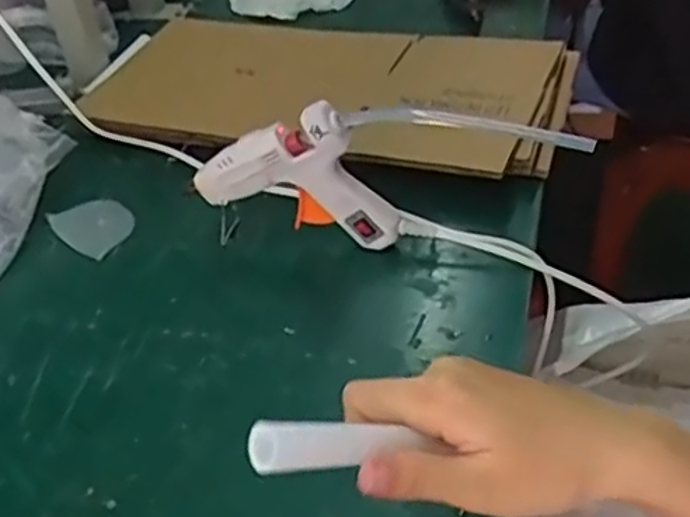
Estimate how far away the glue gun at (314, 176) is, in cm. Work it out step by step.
Edges: (303, 110), (389, 247)
Physical span ≈ 11.1 cm
Apparent span = √((389 − 303)² + (247 − 110)²) = 162 px
Focal length ≈ 830 px
Depth = focal length × physical span / apparent span = 830 × 11.1 / 162 = 56.9 cm
